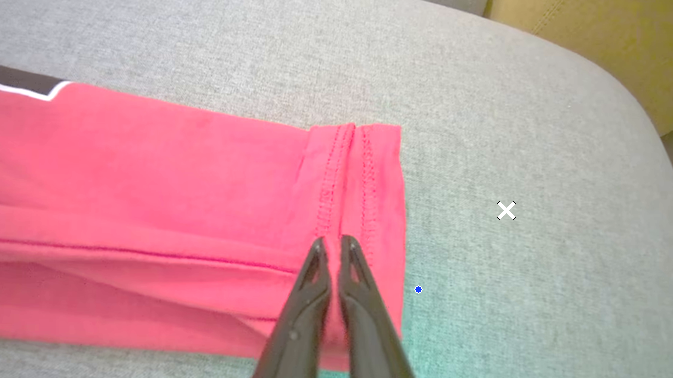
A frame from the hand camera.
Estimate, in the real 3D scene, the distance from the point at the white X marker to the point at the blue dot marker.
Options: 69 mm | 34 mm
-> 69 mm
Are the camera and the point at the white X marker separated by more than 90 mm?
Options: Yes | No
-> Yes
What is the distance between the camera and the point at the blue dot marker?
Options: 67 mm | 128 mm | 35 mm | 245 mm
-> 128 mm
